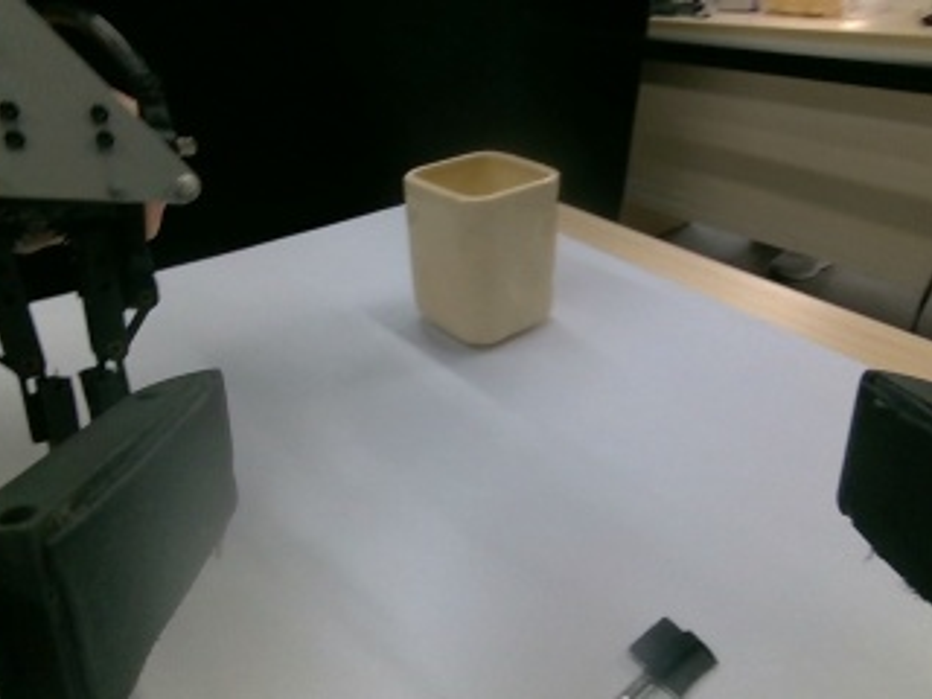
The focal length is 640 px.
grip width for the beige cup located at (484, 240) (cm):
9.7
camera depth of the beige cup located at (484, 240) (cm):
39.2
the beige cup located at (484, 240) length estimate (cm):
13.9
